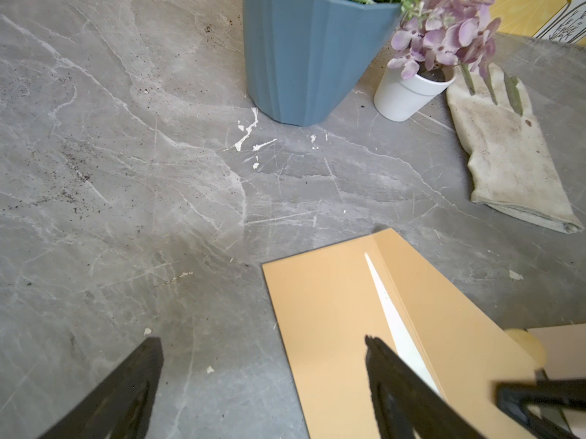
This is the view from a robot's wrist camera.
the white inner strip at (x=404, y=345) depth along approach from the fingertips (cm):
6.6
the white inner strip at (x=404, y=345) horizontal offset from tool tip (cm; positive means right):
11.5
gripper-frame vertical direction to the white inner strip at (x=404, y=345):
down
